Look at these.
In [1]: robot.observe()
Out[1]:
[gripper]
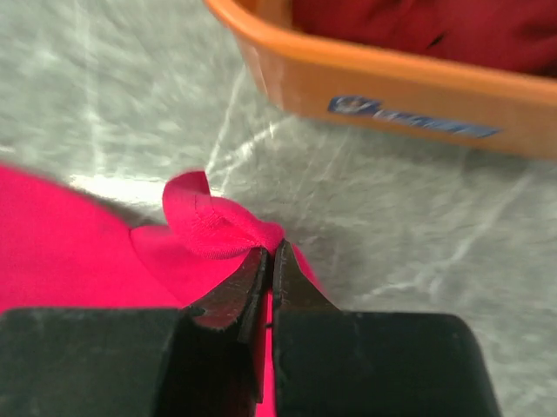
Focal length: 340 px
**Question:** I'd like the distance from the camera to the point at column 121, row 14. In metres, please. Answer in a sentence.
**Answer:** The camera sees the point at column 121, row 14 at a depth of 0.334 m.

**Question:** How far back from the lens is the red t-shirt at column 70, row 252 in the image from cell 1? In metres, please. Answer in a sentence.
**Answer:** Looking through the camera, the red t-shirt at column 70, row 252 in the image from cell 1 is about 0.322 m away.

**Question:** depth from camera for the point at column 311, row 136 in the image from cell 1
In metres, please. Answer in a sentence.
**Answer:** Seen from the camera, the point at column 311, row 136 in the image from cell 1 lies at a depth of 0.326 m.

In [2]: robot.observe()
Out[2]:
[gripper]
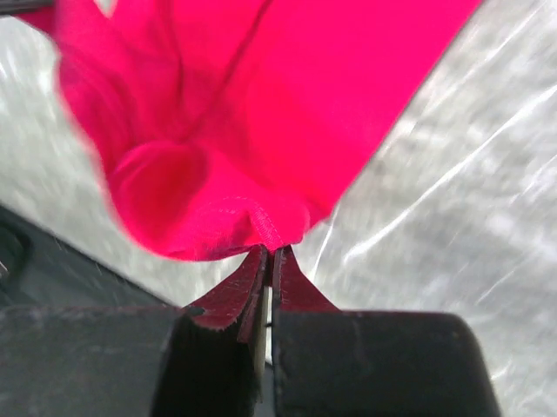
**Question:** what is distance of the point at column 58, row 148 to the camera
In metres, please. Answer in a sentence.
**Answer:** The depth of the point at column 58, row 148 is 0.298 m.

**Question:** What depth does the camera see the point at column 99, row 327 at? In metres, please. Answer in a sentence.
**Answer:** The point at column 99, row 327 sits 0.033 m from the camera.

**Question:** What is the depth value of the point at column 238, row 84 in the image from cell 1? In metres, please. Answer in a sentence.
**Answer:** The point at column 238, row 84 in the image from cell 1 sits 0.329 m from the camera.

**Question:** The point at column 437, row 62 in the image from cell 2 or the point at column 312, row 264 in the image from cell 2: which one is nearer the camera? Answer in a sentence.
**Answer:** Of the point at column 437, row 62 in the image from cell 2 and the point at column 312, row 264 in the image from cell 2, the lower depth value goes to the point at column 437, row 62 in the image from cell 2.

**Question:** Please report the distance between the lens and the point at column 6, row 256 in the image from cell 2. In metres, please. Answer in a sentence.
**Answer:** Looking through the camera, the point at column 6, row 256 in the image from cell 2 is about 0.318 m away.

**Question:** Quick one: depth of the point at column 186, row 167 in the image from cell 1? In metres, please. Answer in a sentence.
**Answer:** Measured from the camera, the point at column 186, row 167 in the image from cell 1 is 0.324 m away.

